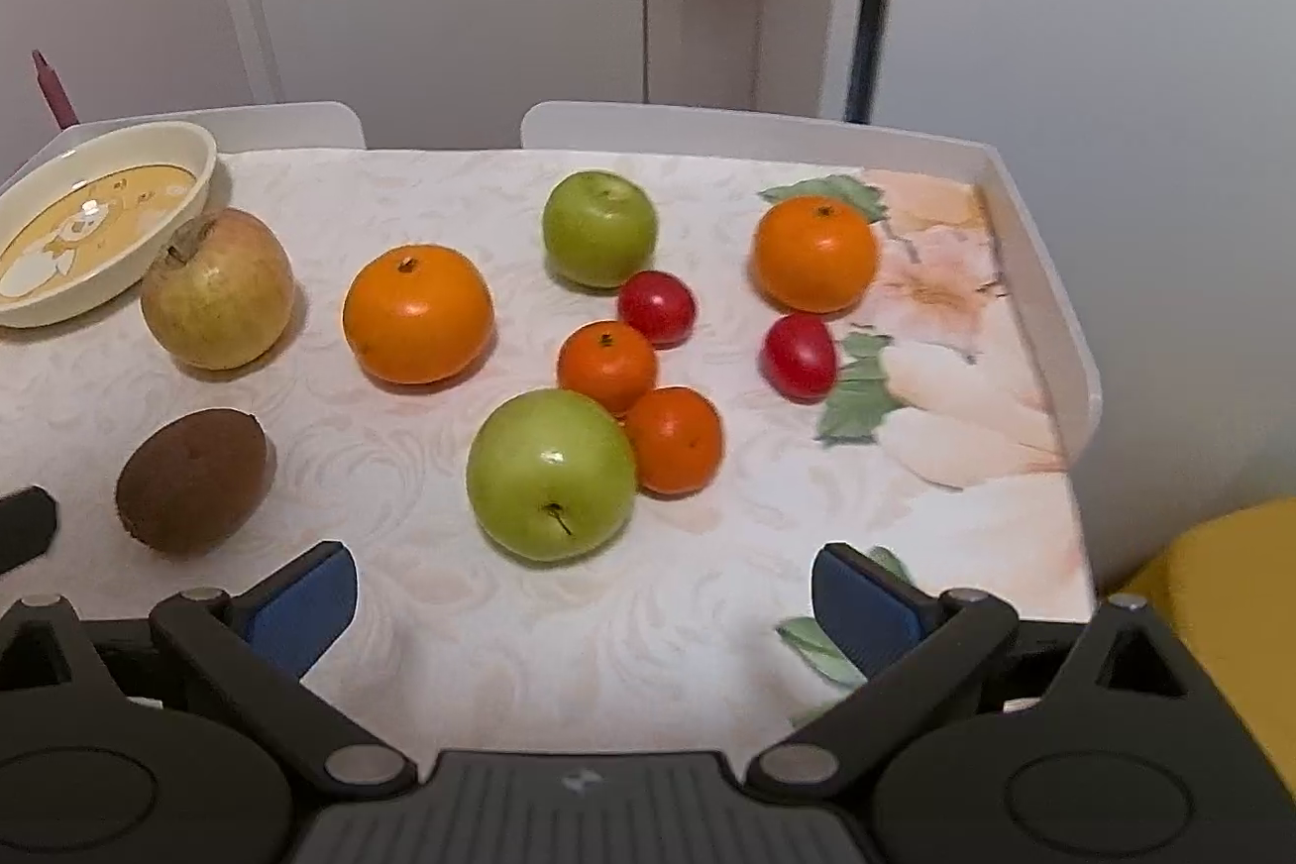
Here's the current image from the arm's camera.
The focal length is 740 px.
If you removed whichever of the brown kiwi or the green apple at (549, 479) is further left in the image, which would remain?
the green apple

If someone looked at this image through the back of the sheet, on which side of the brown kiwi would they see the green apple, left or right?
left

